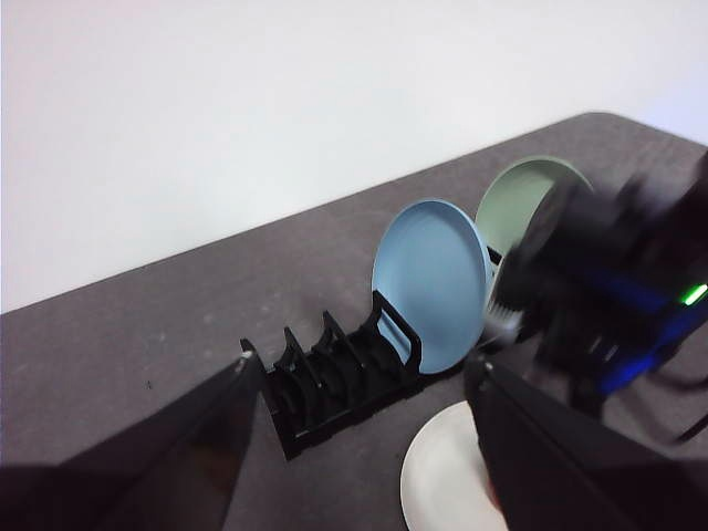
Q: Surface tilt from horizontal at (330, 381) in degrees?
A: about 3 degrees
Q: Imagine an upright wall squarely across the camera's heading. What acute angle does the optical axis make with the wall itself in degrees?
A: about 52 degrees
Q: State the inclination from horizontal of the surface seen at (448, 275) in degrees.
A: about 61 degrees
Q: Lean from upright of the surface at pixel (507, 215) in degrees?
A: about 27 degrees
